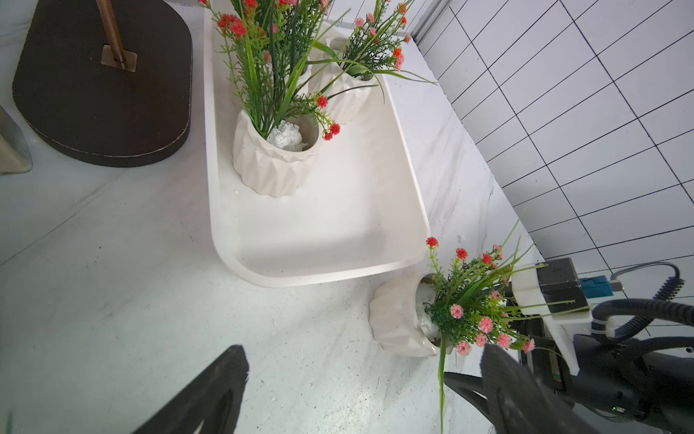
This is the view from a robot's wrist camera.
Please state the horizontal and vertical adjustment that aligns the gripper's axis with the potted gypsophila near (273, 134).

Left by 8.8 centimeters, then up by 4.5 centimeters.

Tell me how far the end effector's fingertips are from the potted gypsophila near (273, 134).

22.5 centimeters.

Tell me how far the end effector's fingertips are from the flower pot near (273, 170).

20.5 centimeters.

